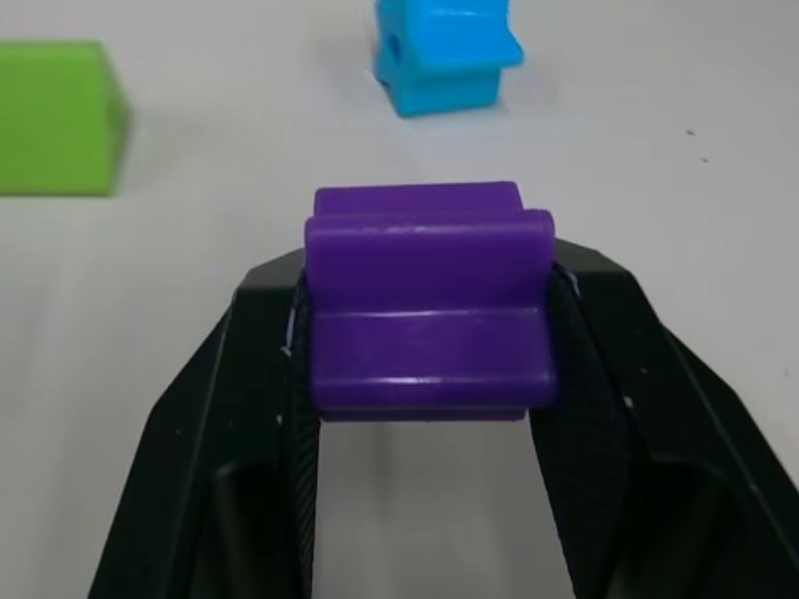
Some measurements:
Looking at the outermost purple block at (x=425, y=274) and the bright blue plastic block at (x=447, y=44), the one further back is the bright blue plastic block.
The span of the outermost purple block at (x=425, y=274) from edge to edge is 28 mm.
